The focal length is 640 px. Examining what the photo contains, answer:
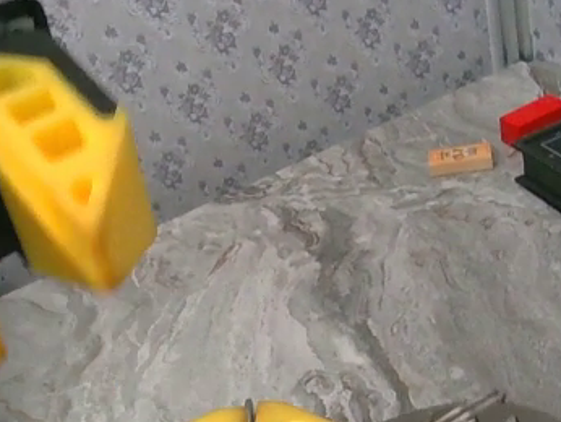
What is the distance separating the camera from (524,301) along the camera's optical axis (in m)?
0.483

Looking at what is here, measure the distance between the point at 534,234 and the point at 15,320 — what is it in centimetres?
50.6

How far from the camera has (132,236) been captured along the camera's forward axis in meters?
0.130

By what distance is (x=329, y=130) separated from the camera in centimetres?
81.0

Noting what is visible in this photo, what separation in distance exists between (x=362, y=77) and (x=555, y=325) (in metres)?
0.429

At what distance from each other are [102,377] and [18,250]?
38.4 cm

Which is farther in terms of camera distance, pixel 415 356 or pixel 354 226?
pixel 354 226

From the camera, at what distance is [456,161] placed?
0.637 meters

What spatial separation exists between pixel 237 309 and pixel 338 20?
0.379m

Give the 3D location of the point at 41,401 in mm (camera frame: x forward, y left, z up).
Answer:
(534, 206, -164)

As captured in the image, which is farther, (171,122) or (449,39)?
(449,39)

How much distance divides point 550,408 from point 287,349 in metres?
0.192

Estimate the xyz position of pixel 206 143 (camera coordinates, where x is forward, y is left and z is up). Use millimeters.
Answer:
(756, 89, 81)

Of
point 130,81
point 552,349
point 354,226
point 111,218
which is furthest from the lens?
point 130,81

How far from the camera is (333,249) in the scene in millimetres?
597

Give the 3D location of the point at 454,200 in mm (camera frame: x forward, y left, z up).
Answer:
(606, -163, 10)

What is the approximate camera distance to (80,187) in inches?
4.85

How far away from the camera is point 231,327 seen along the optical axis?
1.793 ft

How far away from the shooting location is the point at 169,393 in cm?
50.4

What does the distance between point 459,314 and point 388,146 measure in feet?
0.898

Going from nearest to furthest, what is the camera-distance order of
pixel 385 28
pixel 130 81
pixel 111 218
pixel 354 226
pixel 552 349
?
pixel 111 218 → pixel 552 349 → pixel 354 226 → pixel 130 81 → pixel 385 28

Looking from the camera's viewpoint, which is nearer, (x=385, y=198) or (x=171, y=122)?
(x=385, y=198)

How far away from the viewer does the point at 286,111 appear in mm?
777
